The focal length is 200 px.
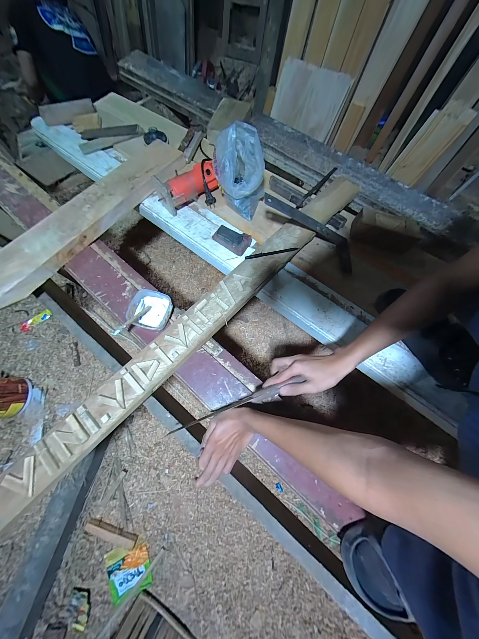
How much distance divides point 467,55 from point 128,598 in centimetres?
288.0

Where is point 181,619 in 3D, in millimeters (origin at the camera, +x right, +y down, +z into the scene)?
(-218, 1132, 765)

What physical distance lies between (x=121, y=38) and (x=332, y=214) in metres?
2.517

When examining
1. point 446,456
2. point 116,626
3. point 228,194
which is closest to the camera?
point 228,194

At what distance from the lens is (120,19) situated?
1539 mm

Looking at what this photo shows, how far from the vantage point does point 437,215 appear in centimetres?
66.5

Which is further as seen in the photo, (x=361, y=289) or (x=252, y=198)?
(x=252, y=198)

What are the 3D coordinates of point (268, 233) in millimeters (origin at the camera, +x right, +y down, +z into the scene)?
(91, -270, 632)

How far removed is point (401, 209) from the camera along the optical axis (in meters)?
0.680

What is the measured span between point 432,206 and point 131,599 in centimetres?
180.8

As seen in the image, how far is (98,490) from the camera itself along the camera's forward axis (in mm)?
880

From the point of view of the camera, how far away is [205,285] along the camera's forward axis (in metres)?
1.014

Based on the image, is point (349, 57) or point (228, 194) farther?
point (349, 57)

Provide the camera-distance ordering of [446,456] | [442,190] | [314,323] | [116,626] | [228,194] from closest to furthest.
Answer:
1. [314,323]
2. [228,194]
3. [116,626]
4. [446,456]
5. [442,190]

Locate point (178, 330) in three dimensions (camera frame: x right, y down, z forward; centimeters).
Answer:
(-14.6, 2.5, 48.4)

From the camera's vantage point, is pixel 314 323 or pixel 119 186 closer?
pixel 314 323

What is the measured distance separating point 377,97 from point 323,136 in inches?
12.45

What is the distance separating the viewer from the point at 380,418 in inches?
32.56

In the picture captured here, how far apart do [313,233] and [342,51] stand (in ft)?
4.374

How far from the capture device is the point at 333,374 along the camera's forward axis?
1.248 feet

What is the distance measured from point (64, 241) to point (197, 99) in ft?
2.866

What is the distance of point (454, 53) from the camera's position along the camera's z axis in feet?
3.236

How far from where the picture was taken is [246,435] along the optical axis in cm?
41.1
